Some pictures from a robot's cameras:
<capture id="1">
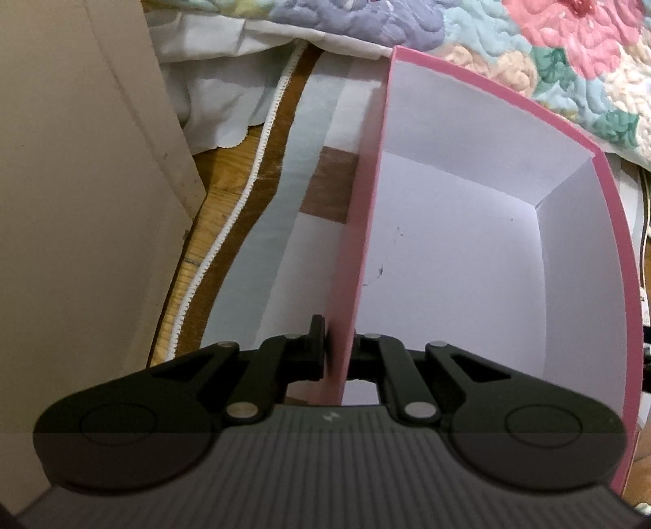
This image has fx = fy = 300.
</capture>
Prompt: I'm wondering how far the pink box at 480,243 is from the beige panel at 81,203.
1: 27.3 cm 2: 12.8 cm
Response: 1

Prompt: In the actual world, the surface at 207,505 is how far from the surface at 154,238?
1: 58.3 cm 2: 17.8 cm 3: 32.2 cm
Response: 2

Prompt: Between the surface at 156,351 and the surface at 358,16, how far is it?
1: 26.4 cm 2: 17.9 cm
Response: 1

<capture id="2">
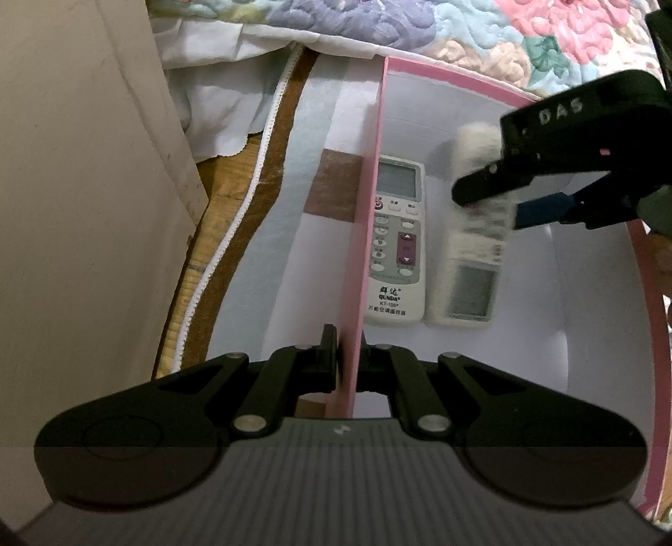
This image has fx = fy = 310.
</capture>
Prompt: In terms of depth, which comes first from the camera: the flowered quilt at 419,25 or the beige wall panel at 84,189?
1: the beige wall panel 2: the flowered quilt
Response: 1

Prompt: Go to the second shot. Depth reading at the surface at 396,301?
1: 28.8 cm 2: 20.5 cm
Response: 2

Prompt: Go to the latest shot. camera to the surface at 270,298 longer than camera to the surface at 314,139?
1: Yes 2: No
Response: 2

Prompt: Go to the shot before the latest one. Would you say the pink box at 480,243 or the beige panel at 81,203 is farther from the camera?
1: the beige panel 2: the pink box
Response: 2

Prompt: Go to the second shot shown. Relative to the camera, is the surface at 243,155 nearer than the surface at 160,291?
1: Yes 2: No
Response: 2

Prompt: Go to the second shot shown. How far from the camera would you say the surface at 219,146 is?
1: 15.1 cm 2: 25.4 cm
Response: 2

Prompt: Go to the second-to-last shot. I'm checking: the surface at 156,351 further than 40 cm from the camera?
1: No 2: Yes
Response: 1

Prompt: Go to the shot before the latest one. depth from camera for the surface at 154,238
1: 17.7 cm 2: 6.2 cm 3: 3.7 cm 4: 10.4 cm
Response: 1

